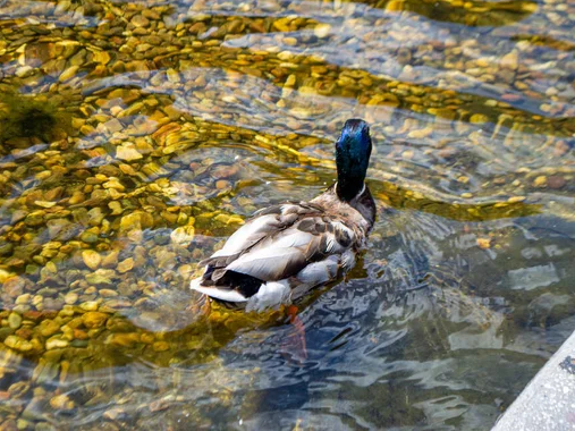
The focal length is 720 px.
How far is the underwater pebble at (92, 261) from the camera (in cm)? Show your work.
Opposite edges: (81, 258), (101, 258)
Real size ~ 13.3 cm
Size in pixels = 101 - 81 = 20 px
Depth = focal length * real size / size in pixels = 720 * 13.3 / 20 = 478.8 cm
